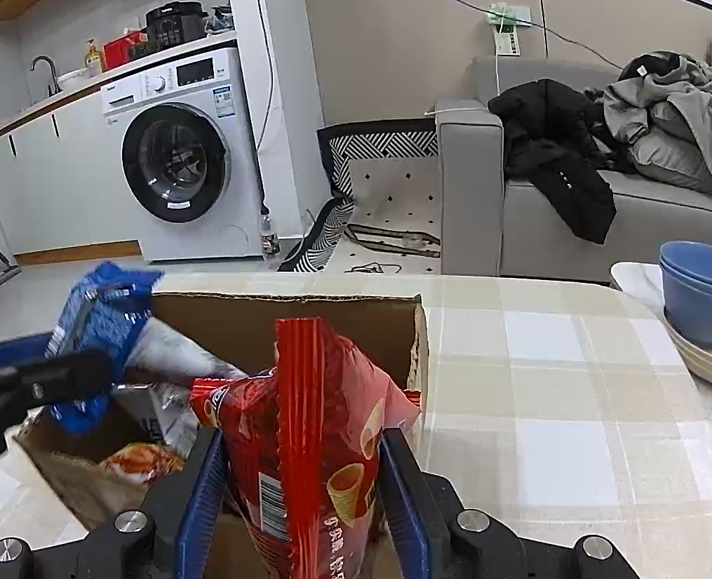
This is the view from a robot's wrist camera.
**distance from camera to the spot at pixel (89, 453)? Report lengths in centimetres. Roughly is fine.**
approximately 20 cm

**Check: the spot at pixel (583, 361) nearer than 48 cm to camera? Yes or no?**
yes

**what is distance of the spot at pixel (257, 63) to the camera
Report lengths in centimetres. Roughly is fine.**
approximately 144 cm

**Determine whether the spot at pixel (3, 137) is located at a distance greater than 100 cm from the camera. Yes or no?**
yes

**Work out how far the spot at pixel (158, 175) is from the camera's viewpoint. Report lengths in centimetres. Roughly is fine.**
approximately 166 cm

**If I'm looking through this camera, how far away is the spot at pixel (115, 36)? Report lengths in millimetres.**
approximately 1842 mm

